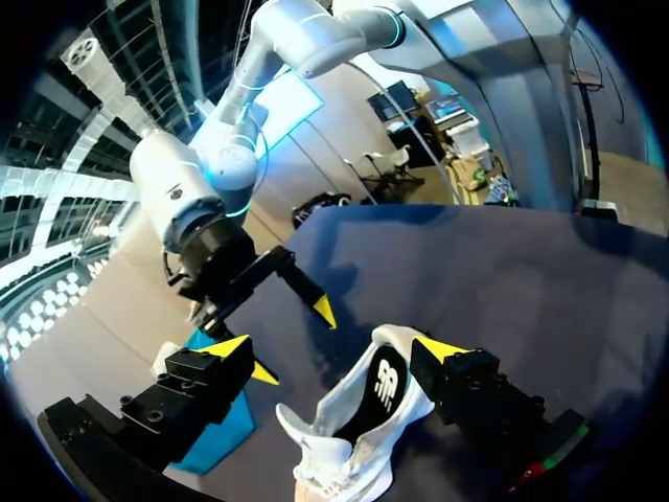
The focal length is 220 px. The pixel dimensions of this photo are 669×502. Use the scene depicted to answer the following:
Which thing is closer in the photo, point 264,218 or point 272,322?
point 272,322

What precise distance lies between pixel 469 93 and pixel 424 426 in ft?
2.481

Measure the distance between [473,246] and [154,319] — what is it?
2.714 metres

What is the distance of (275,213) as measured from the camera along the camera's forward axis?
7.020 ft

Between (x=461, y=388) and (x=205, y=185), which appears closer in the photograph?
(x=461, y=388)

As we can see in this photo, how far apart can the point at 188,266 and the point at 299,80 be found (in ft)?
5.644

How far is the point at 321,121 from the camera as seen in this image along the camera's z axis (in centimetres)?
197.0

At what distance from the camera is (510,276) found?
24.5 centimetres

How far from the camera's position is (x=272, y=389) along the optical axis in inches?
15.78

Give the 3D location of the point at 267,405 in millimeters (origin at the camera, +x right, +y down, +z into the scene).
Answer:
(-138, 313, 374)

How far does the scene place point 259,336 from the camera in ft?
1.925

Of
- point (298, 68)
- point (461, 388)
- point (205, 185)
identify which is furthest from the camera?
point (298, 68)

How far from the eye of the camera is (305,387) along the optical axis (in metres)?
0.357

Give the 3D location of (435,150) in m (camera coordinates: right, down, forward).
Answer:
(1.173, -1.215, 2.126)

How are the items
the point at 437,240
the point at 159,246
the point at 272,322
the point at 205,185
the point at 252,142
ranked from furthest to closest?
1. the point at 159,246
2. the point at 272,322
3. the point at 252,142
4. the point at 437,240
5. the point at 205,185

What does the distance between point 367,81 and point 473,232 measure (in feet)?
8.739

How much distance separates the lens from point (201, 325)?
19.9 centimetres

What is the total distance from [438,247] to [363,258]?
0.190 meters

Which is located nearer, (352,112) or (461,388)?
(461,388)

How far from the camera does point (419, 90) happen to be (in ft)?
6.795

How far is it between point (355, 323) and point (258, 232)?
1.957 meters

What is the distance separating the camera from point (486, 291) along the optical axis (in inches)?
10.35

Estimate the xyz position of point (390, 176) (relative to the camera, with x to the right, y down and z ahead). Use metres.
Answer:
(0.641, -0.889, 2.287)
